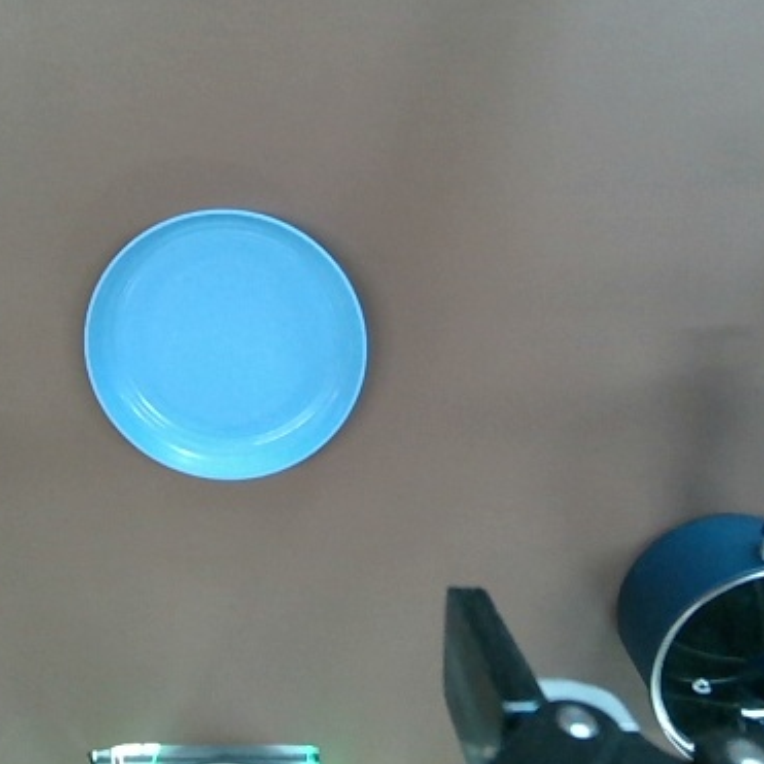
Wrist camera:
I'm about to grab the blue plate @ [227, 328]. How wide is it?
That'd be about 20 centimetres.
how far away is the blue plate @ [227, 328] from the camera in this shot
The depth is 57 centimetres.
